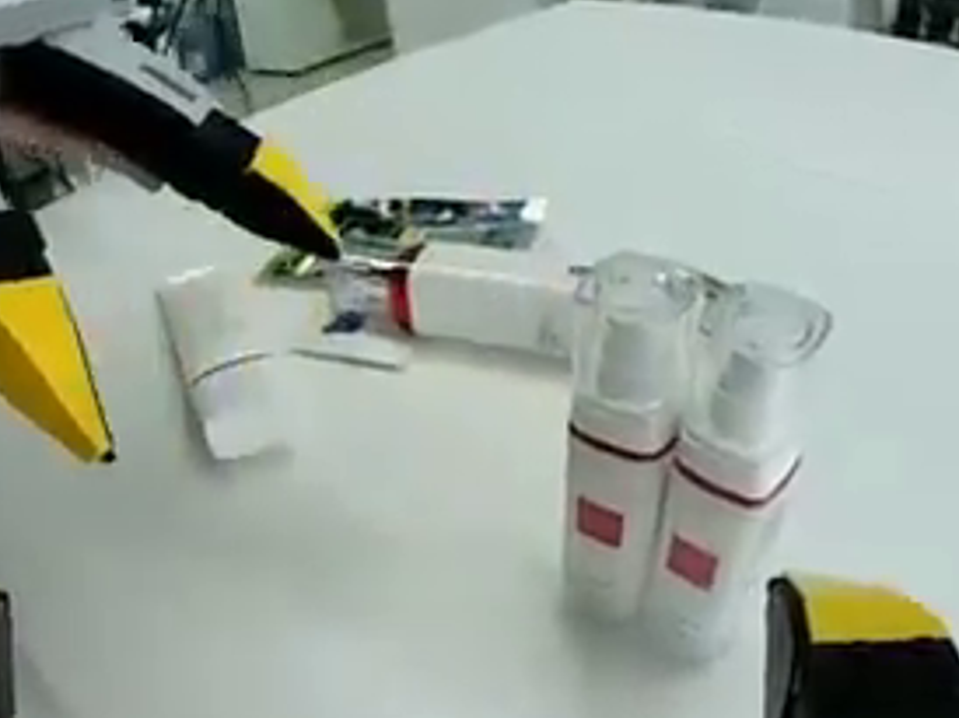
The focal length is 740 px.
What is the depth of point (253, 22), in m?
3.79
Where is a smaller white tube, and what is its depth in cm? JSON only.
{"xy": [232, 373], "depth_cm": 32.1}
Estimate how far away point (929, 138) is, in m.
0.53
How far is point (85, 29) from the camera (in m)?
0.24
